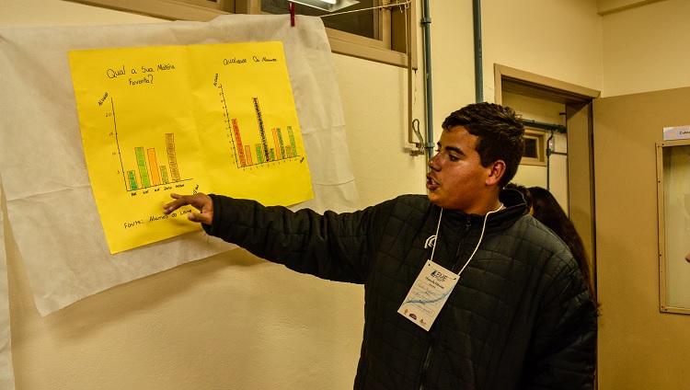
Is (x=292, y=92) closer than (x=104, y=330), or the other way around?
(x=104, y=330)

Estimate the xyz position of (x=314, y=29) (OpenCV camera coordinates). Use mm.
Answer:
(-85, -457, 1439)

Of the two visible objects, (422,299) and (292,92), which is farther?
(292,92)

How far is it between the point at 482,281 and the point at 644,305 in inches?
74.8

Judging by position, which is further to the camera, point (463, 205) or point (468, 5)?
point (468, 5)

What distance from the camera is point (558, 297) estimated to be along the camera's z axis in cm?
112

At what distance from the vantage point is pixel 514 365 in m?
1.11

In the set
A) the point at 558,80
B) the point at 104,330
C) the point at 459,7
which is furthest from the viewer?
the point at 558,80

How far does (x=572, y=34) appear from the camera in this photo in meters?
2.67

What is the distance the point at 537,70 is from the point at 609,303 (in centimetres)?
128

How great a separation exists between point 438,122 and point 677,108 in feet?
4.67

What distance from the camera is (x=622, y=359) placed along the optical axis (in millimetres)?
2650

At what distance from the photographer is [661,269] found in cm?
254

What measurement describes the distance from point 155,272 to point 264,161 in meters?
0.37

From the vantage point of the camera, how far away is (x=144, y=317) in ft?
3.88

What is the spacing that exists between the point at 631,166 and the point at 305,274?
1.99 meters

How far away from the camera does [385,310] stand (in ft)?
3.98

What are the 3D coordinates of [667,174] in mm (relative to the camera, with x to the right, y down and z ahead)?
(1653, -106, 2664)

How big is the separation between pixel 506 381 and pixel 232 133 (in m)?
0.84

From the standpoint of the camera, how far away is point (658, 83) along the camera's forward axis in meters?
2.73

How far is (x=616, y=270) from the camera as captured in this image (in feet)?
8.82

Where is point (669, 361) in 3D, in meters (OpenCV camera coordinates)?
(1.56, 0.81, 2.51)

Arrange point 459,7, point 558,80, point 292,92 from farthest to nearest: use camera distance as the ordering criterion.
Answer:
1. point 558,80
2. point 459,7
3. point 292,92
